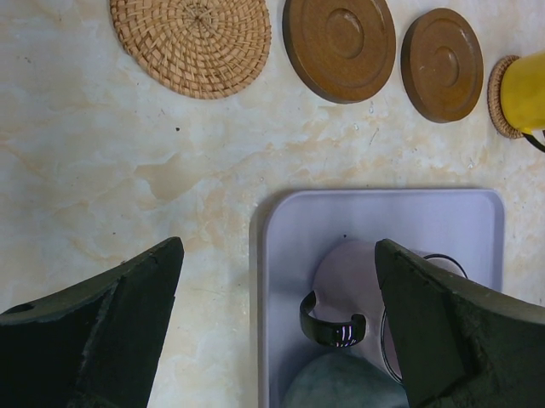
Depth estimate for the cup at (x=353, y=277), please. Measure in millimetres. It's about 231 mm away.
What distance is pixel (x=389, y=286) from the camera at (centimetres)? 12.9 cm.
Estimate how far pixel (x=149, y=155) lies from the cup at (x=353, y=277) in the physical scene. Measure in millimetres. Close to 160 mm.
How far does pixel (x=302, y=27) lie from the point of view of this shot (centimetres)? 25.1 cm, roughly.
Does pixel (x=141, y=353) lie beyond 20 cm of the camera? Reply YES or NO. NO
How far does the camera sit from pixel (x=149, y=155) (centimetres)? The depth is 21.6 cm.
